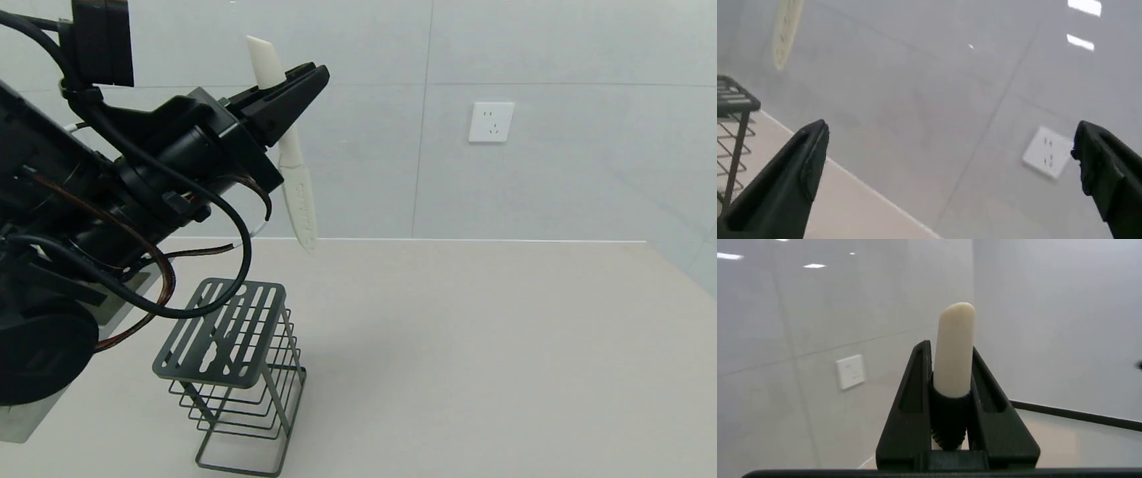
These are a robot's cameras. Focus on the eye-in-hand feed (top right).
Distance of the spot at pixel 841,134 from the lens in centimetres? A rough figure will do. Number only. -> 97
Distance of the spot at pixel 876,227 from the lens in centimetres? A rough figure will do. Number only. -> 63
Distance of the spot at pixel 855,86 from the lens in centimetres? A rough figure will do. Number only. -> 95
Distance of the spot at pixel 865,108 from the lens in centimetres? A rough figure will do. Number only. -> 93
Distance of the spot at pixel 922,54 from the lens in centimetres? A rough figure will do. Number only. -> 83
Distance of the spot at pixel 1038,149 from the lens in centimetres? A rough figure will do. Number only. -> 71
